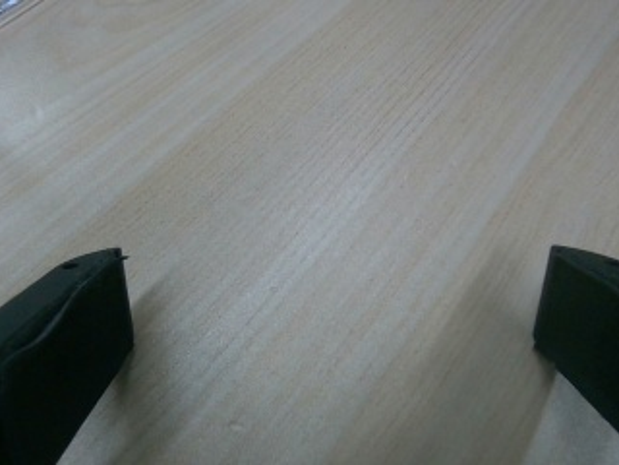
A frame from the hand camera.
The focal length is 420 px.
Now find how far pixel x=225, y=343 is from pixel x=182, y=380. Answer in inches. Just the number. 0.5
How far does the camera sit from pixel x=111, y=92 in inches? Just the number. 5.3
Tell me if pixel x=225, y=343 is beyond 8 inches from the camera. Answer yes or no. no
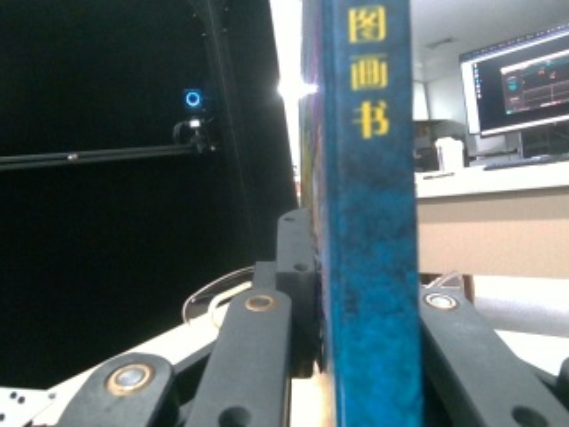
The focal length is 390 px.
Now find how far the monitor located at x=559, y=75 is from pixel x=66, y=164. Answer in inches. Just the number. 73.9
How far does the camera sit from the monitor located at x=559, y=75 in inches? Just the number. 59.5
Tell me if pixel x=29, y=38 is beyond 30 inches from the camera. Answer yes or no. yes
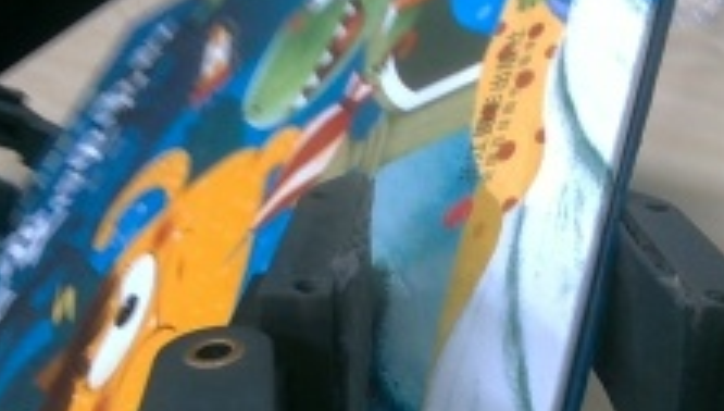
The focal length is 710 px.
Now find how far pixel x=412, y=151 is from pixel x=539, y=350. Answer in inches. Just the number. 1.8
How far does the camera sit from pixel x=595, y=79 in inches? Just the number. 3.6
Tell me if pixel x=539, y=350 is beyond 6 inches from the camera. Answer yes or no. no
